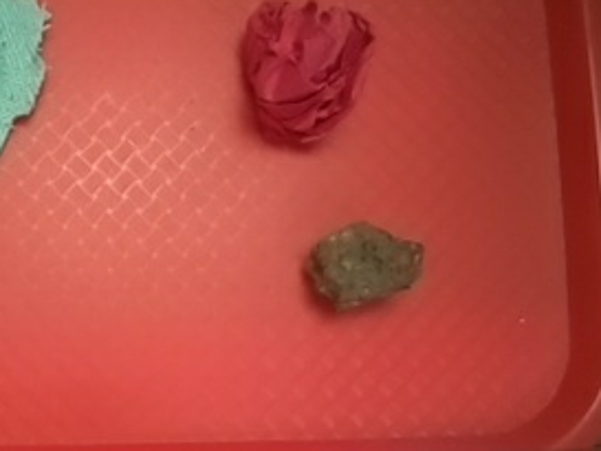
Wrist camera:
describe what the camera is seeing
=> A red tray seen from above, with a crumpled pinkish-red ball, a rough grey-brown lump like a stone, and part of a blue-green cloth-like piece at the left edge.
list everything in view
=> A red tray, a crumpled pinkish-red ball, a rough stone-like lump and a blue-green cloth-like piece.
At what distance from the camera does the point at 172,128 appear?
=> About 0.291 meters.
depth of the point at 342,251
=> About 0.291 meters.
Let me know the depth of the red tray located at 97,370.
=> About 0.269 meters.
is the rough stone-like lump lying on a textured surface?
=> Yes, it's lying on a surface with a woven-looking pattern.
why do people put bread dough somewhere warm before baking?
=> Warmth helps the yeast work faster, so the dough rises.
